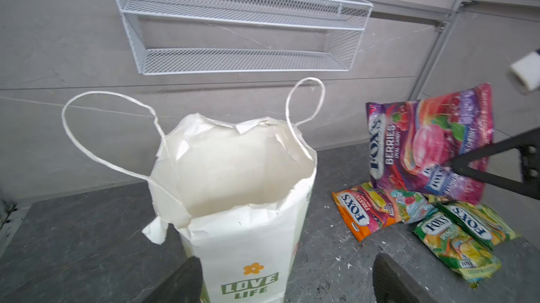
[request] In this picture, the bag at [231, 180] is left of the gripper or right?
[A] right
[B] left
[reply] B
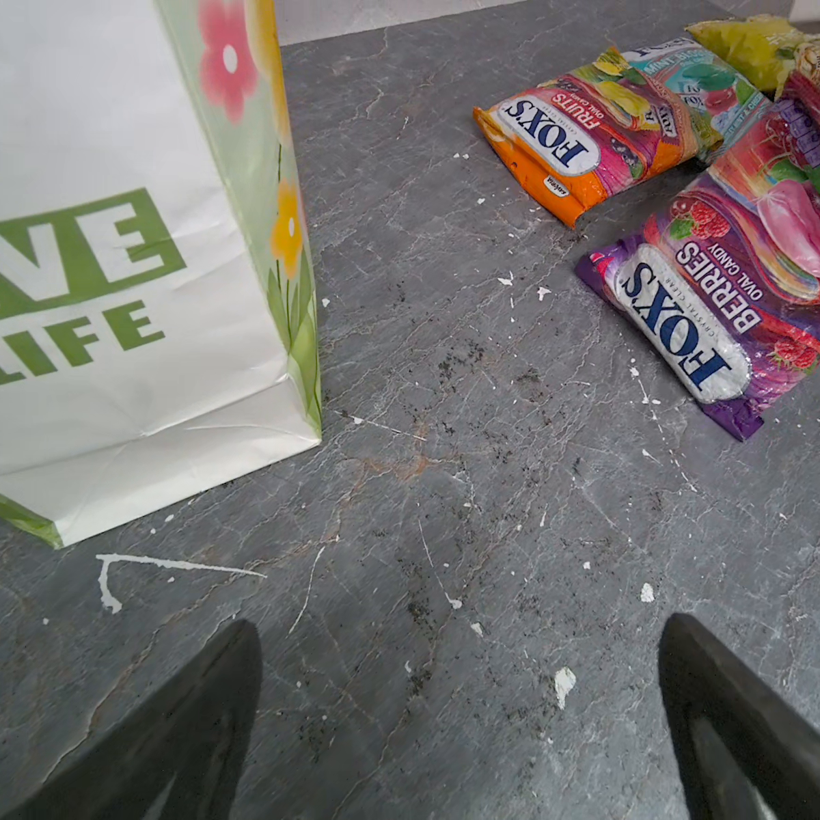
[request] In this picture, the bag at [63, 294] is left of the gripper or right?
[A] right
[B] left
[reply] B
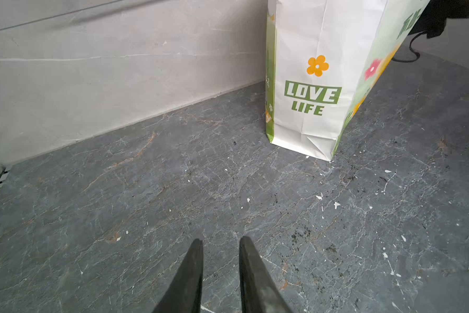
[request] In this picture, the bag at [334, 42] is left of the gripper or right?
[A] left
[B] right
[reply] B
